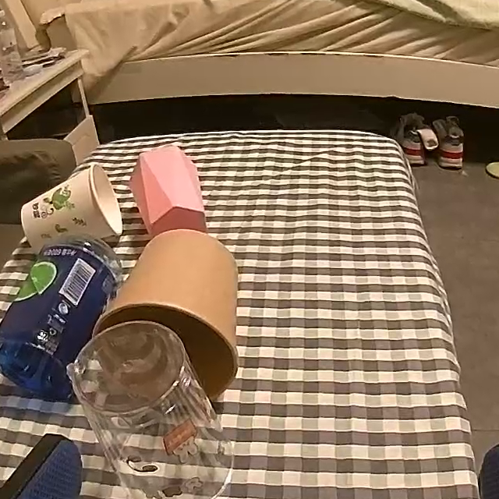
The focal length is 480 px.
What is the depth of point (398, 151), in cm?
53.6
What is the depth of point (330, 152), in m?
0.525
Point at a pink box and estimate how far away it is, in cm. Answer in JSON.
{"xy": [164, 181], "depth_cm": 39.1}
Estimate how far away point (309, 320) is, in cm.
34.5
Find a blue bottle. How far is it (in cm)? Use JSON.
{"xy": [69, 287], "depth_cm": 29.5}
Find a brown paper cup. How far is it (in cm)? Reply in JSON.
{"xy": [182, 283], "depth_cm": 26.5}
